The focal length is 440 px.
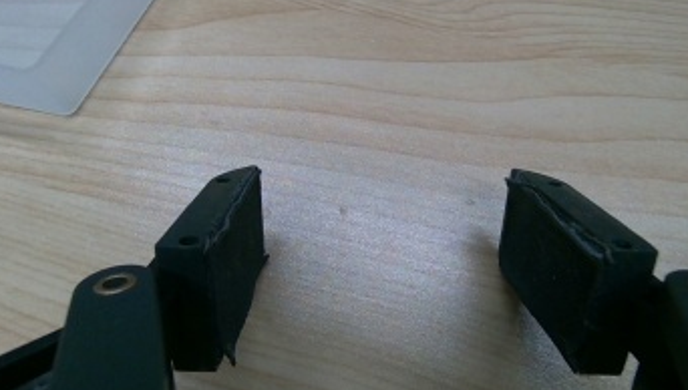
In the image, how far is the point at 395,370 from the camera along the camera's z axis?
0.318ft

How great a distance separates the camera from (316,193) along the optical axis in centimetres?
11.7

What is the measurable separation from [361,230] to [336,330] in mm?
26

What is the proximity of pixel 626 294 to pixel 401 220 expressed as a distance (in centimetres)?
5.7

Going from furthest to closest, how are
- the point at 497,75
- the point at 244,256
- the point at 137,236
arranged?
the point at 497,75 > the point at 137,236 > the point at 244,256

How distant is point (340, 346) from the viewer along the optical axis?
99 millimetres

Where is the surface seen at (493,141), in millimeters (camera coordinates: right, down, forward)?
(43, -15, 125)

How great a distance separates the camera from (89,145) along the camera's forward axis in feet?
0.406

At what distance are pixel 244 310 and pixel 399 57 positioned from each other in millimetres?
95

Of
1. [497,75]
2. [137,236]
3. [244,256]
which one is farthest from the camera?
[497,75]

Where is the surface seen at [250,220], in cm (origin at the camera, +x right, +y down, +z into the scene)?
(-1.8, 0.5, 8.6)

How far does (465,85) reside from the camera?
0.443 feet

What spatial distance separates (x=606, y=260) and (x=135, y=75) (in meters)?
0.135

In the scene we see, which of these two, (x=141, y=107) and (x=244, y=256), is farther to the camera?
(x=141, y=107)

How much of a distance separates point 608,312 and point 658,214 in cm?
6.7

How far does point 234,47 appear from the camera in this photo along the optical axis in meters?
0.142

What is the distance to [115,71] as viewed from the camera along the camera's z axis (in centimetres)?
13.7

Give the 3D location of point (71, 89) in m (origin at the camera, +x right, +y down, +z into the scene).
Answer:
(-0.079, -0.031, 0.126)

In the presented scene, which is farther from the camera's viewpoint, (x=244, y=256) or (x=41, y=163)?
(x=41, y=163)

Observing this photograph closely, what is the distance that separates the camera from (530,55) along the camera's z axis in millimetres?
141

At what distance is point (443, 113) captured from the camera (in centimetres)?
13.0

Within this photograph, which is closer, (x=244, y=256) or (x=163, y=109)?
(x=244, y=256)

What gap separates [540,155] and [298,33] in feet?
0.281
